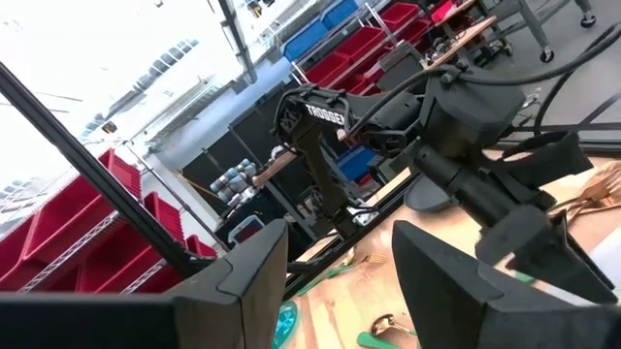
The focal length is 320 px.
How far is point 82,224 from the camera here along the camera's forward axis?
1.56 m

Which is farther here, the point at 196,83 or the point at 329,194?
the point at 196,83

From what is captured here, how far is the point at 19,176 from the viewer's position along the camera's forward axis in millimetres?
3235

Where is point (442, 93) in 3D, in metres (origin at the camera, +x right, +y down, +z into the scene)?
(0.119, -0.075, 0.281)

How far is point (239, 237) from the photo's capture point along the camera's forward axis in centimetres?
279.0

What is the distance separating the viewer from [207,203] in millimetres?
4582

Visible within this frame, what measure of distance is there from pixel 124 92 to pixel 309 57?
242.4 centimetres

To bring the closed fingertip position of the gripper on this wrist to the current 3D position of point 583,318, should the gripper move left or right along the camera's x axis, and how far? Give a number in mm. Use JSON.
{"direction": "right", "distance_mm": 25}

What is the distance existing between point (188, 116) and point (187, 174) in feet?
2.77

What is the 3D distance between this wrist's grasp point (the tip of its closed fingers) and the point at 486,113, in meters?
0.21

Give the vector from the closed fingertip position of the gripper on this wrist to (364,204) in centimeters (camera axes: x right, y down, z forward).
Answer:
(14.4, 6.1, 79.7)

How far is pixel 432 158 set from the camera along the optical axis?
31.9 centimetres

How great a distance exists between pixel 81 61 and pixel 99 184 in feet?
11.34

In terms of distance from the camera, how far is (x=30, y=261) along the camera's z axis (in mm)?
1548

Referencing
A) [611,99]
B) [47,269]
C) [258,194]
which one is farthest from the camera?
[258,194]

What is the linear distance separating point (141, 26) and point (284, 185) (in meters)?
2.44

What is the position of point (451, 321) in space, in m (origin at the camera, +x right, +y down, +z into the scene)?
(0.031, 0.032, 0.070)

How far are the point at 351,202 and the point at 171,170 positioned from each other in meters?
4.38

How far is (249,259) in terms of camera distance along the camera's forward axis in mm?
73

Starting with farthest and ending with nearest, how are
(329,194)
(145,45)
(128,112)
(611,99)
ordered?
(128,112)
(145,45)
(611,99)
(329,194)

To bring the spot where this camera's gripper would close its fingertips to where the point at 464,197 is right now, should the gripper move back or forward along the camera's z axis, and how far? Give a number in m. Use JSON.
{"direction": "forward", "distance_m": 0.195}

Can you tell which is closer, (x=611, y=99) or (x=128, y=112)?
(x=611, y=99)

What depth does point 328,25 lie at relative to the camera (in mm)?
3601

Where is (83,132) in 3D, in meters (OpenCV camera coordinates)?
(-2.826, -0.551, 3.863)

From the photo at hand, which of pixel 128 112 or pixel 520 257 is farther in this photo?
pixel 128 112

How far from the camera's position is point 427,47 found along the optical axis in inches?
142.01

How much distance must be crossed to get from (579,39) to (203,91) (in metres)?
4.31
